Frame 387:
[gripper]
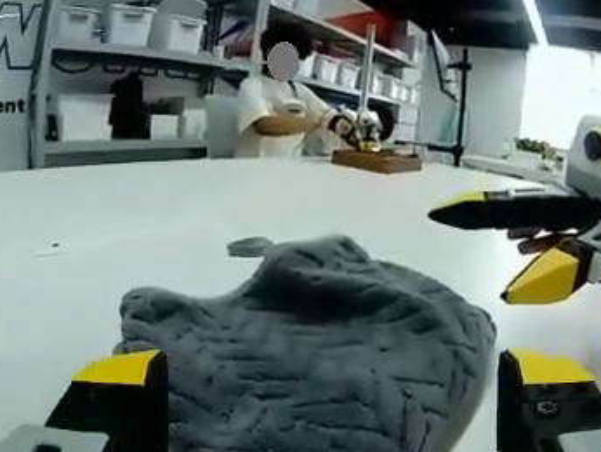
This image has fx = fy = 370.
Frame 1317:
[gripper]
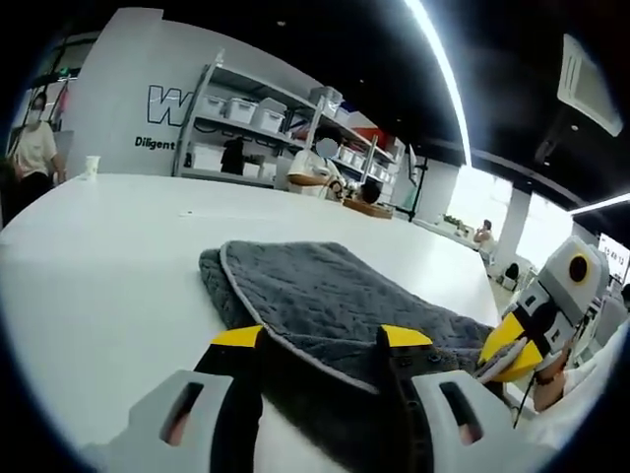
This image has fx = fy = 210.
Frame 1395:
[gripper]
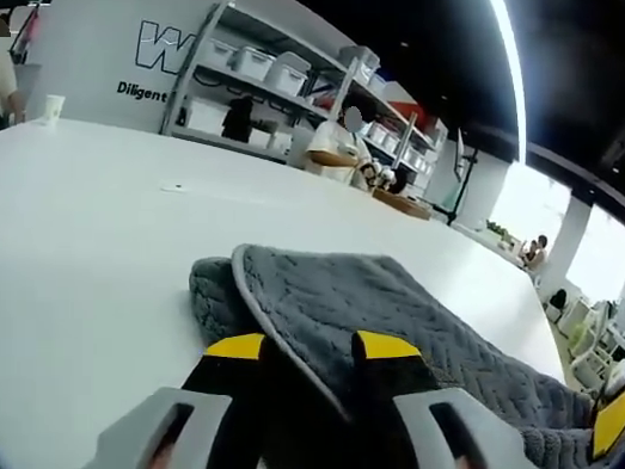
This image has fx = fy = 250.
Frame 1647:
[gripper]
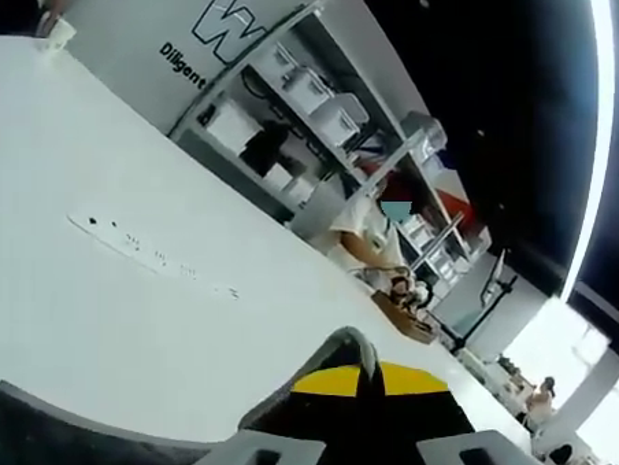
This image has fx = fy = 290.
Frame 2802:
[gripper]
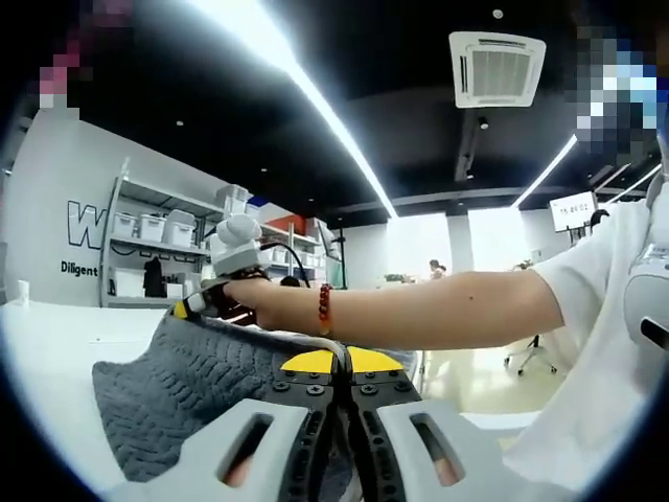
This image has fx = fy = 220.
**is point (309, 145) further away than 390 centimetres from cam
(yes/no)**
no

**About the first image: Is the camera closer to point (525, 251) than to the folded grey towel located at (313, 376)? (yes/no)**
no

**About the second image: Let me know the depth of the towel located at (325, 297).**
About 20.7 centimetres from the camera.

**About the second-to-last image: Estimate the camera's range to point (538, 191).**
Its depth is about 260.9 centimetres.

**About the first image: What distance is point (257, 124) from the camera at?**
Roughly 146.8 centimetres.

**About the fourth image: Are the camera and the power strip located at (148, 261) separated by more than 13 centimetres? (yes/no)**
yes

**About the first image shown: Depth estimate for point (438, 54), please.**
It's 181.0 centimetres away.

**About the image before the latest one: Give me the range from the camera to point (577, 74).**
I'd say 115.2 centimetres.

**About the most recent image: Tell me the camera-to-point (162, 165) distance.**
211.4 centimetres, roughly.

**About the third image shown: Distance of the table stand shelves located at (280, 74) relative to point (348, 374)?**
The distance is about 227.7 centimetres.

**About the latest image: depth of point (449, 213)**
Looks like 529.6 centimetres.

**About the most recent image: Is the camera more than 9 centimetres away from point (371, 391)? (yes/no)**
no

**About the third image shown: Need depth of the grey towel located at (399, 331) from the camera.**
17.6 centimetres from the camera.

